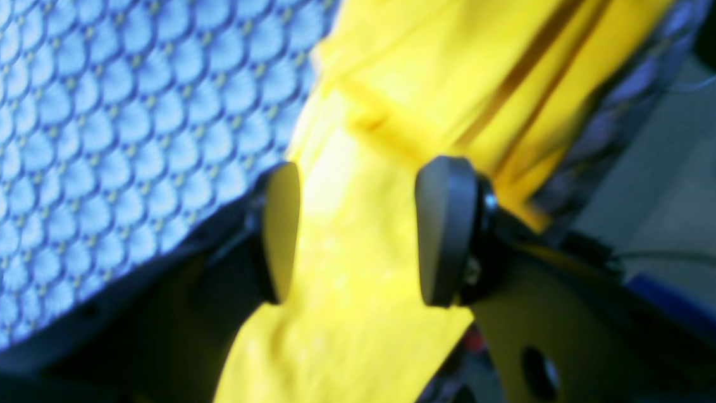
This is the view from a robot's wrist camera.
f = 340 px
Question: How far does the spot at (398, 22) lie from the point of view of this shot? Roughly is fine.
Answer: approximately 8 inches

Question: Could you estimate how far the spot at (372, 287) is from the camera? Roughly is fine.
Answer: approximately 8 inches

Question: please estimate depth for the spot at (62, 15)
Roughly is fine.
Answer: approximately 10 inches

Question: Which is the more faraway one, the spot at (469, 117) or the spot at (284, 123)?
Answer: the spot at (284, 123)

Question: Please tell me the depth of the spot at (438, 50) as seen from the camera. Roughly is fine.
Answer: approximately 7 inches

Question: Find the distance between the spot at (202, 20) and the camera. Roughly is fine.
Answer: approximately 9 inches

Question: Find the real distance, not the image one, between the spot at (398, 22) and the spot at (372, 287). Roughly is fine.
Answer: approximately 6 inches

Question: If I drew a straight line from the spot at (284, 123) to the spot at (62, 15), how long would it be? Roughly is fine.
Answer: approximately 7 inches

